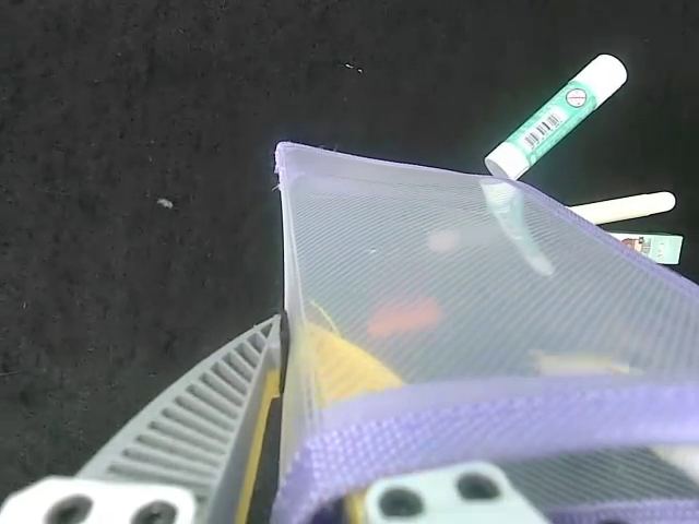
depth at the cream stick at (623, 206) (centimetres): 27.6
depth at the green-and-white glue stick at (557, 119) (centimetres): 26.6
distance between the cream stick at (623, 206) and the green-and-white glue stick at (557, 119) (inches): 2.4
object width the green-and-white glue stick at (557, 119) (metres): 0.020
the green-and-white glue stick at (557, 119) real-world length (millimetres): 87
